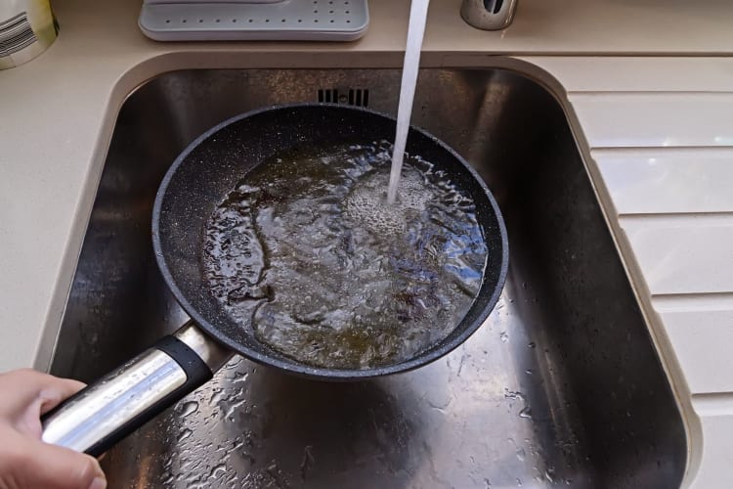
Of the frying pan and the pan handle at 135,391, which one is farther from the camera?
The frying pan sits farther back.
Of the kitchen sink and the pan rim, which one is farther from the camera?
The kitchen sink sits farther back.
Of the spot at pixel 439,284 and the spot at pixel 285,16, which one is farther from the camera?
The spot at pixel 285,16 sits farther back.
